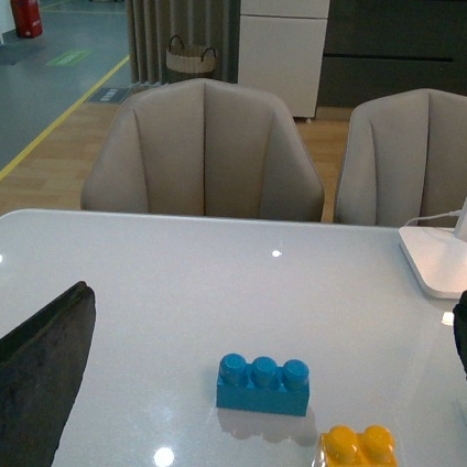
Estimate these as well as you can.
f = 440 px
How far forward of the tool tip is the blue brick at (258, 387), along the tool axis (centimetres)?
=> 21.6 centimetres ahead.
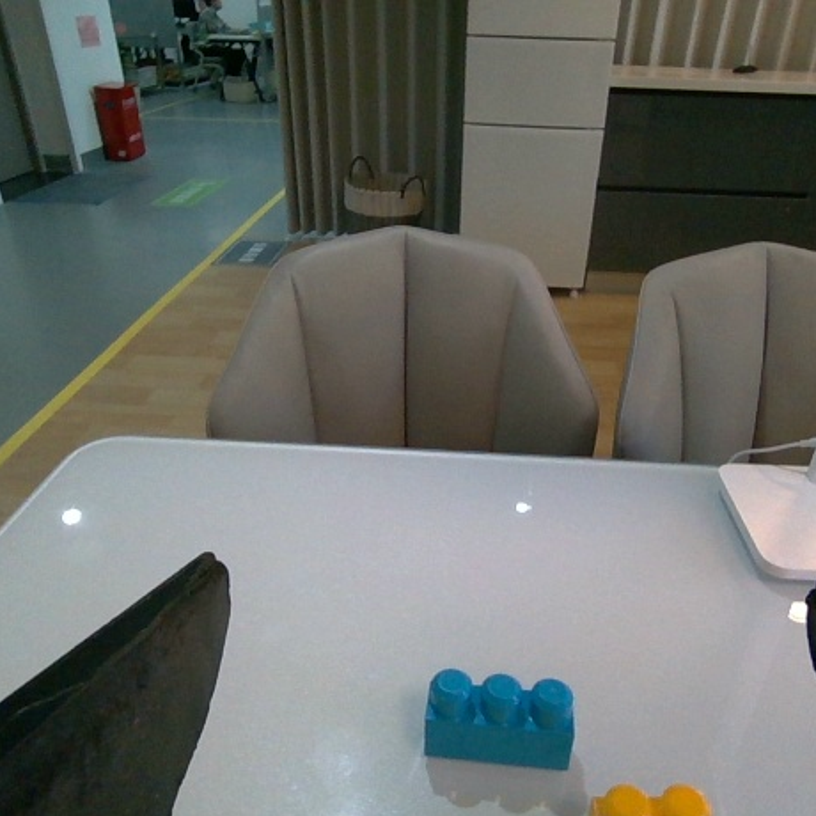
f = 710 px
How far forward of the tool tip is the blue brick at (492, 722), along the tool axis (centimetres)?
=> 21.6 centimetres ahead.
